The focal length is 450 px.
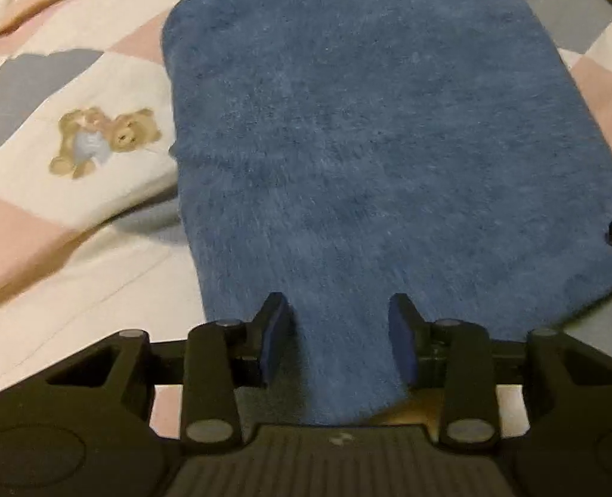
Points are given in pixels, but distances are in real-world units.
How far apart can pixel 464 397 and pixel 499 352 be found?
2.5 centimetres

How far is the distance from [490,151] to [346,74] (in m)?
0.09

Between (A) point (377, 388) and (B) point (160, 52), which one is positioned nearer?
(A) point (377, 388)

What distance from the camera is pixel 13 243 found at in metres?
0.24

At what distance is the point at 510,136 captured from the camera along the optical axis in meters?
0.21

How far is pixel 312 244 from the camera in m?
0.19

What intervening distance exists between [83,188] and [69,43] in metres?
0.15

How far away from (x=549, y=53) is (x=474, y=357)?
0.23 m

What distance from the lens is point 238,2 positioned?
0.23 m

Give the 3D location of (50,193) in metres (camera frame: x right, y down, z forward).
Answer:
(-0.163, -0.030, 0.246)

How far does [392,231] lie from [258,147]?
73 millimetres

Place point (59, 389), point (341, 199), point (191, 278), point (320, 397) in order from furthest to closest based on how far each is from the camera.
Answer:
point (191, 278) → point (341, 199) → point (320, 397) → point (59, 389)

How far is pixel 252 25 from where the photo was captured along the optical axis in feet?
0.73

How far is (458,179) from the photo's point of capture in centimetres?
20.3

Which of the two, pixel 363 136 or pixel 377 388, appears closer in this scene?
pixel 377 388

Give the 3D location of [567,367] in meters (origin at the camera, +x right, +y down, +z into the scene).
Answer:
(0.054, 0.026, 0.079)

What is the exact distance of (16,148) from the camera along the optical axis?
25.9 cm

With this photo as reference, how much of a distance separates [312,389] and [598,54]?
344mm

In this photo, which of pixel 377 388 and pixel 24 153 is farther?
pixel 24 153

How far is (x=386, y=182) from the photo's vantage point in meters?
0.20

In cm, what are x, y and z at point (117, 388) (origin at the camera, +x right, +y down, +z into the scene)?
(-3.5, 2.7, 7.5)

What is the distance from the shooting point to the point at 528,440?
5.7cm

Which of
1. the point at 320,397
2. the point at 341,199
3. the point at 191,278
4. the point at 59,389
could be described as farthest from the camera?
the point at 191,278
